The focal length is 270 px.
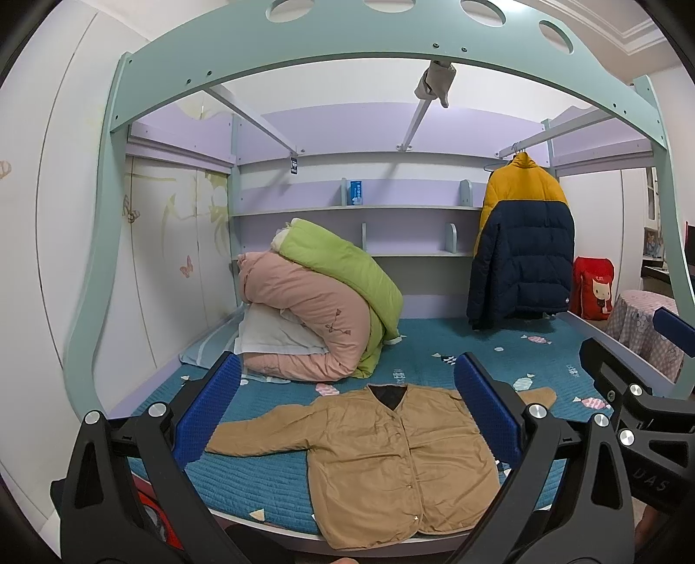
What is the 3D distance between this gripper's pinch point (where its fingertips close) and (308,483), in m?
0.563

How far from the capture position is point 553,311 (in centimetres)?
105.2

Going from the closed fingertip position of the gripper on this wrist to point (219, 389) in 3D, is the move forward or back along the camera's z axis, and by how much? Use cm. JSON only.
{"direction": "back", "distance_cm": 3.8}

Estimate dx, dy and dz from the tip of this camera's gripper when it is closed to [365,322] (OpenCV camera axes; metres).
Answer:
(0.060, 0.124, 0.831)

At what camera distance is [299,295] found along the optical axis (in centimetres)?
92.9

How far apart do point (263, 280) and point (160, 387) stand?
0.591 metres

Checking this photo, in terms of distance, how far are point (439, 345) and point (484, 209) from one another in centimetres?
65.6

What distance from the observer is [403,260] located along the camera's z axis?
1.449 m

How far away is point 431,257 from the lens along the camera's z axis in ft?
4.699

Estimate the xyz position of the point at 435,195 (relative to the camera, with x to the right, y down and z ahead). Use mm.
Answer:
(467, -454, 1343)

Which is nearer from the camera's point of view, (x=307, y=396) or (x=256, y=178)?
(x=307, y=396)

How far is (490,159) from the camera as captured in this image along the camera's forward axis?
4.164ft

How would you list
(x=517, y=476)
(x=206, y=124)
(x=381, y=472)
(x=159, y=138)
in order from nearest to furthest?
(x=517, y=476), (x=381, y=472), (x=159, y=138), (x=206, y=124)

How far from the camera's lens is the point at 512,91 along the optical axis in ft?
3.653

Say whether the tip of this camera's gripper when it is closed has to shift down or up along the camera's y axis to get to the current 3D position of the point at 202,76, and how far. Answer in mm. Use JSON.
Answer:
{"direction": "up", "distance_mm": 519}

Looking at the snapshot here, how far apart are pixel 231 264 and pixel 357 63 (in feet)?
4.577

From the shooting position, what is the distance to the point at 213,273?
123.3 centimetres

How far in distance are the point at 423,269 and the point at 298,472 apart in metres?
1.198

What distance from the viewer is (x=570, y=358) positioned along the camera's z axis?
2.824ft

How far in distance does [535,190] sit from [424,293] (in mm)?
839

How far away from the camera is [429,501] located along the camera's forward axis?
0.405 meters

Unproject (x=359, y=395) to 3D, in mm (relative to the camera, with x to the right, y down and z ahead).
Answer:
(37, 386, 831)

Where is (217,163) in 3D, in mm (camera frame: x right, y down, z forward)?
(-678, -597, 1173)

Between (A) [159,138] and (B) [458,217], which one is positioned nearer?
(A) [159,138]

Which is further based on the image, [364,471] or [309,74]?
[309,74]

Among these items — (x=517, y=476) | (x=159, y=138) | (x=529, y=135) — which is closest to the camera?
(x=517, y=476)

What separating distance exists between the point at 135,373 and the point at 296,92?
1.586 metres
